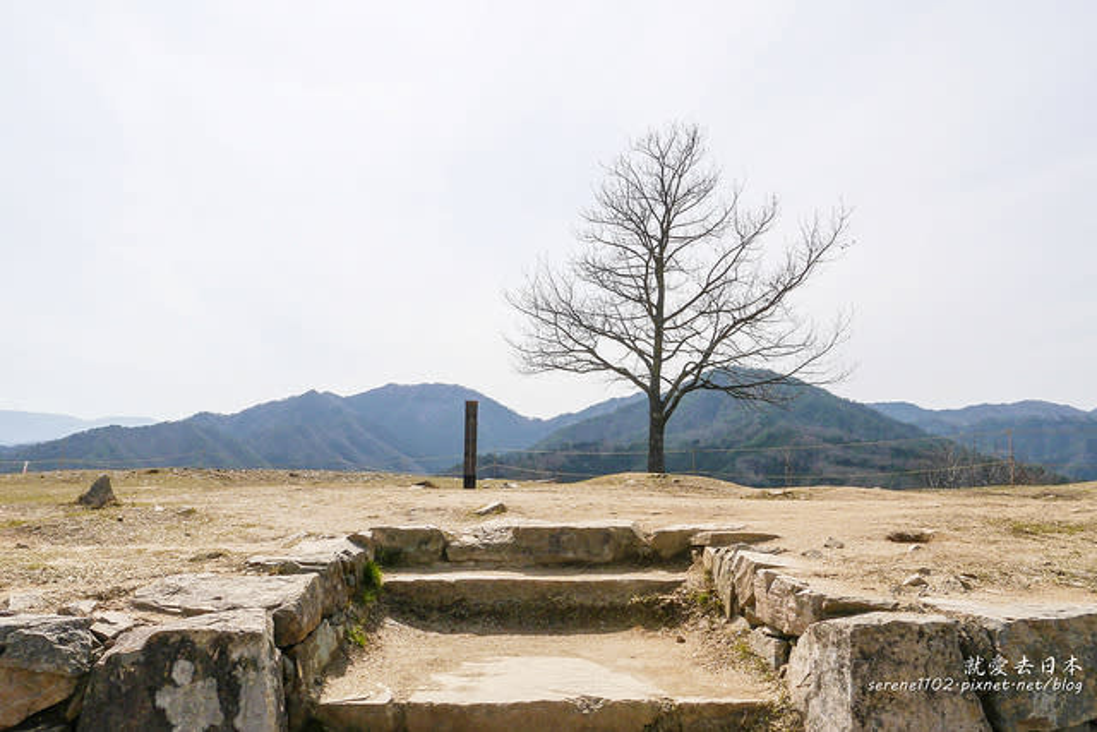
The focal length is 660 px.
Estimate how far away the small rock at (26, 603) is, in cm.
312.7
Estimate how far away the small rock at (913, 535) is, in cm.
493.0
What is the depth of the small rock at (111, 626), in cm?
297.9
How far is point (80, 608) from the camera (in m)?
3.070
